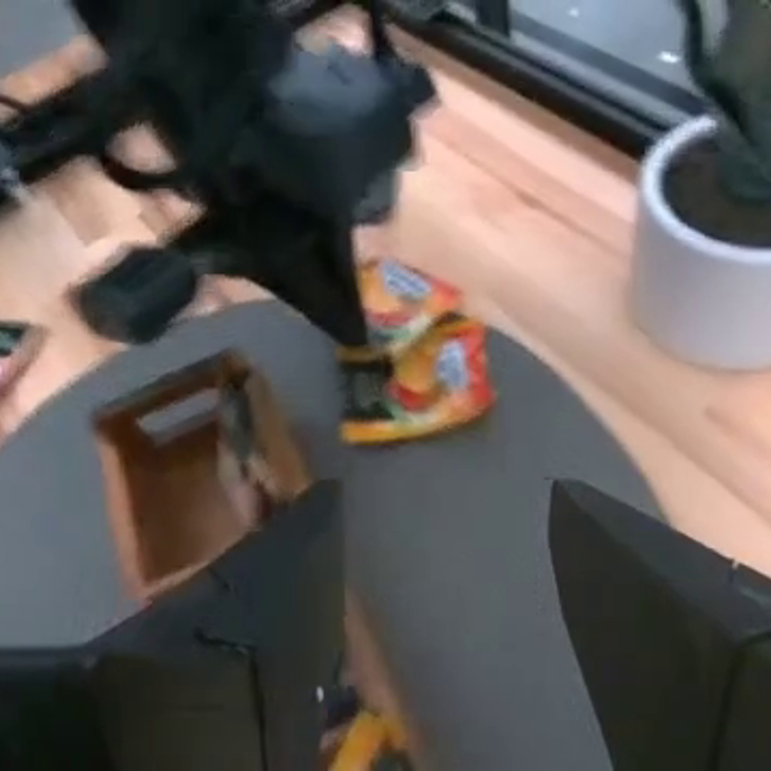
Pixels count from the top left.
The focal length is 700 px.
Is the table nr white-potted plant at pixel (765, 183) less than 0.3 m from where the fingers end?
Yep.
